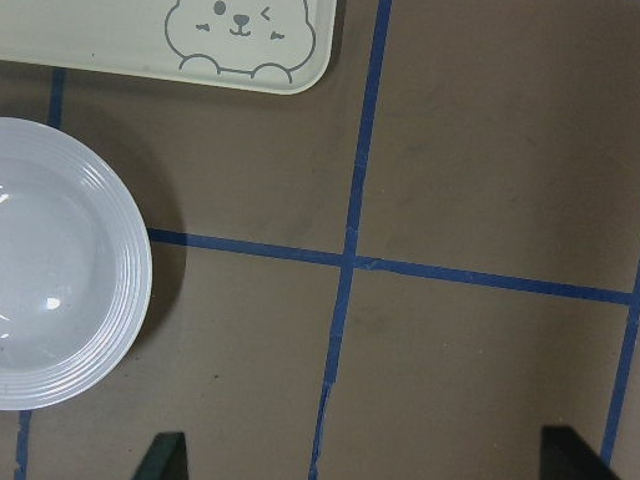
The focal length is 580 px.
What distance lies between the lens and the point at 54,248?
0.459 metres

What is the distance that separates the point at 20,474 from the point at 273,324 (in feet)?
0.822

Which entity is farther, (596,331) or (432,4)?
(596,331)

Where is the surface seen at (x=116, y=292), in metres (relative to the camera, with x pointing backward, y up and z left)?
(-0.445, -0.040, 0.156)

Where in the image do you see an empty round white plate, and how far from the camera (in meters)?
[21,261], 0.461 meters

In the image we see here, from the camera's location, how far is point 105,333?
1.472ft

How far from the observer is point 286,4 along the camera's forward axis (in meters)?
0.442

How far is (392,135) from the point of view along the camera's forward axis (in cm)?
45.6

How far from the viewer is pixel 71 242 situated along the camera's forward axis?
1.504 ft

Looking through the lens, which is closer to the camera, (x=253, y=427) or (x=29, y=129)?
(x=29, y=129)

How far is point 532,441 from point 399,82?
1.030ft

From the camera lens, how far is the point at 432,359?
47.7 cm

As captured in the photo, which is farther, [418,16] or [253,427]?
[253,427]

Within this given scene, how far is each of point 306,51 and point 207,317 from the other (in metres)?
0.225

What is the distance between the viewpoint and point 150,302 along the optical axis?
47.1 centimetres

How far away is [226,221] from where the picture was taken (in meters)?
0.463

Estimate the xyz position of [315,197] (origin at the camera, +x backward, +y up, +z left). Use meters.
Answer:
(-0.461, 0.034, 0.004)

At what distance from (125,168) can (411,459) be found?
1.094 feet
